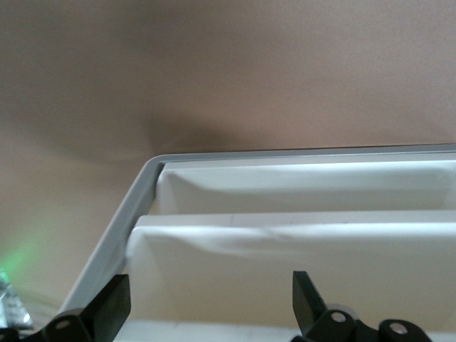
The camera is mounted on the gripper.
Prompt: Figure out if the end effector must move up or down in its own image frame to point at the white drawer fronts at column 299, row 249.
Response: up

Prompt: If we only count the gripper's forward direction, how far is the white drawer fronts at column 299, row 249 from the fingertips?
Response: about 2.0 centimeters

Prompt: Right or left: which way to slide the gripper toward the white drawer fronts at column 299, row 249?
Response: right

